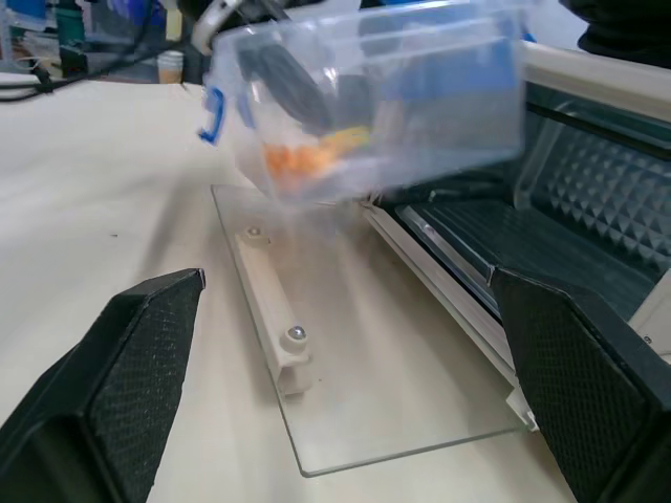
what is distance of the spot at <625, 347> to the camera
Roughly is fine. 62 millimeters
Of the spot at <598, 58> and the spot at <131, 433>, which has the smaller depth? the spot at <131, 433>
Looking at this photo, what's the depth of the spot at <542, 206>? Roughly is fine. 433 millimeters
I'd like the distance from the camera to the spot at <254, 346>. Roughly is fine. 243 millimeters
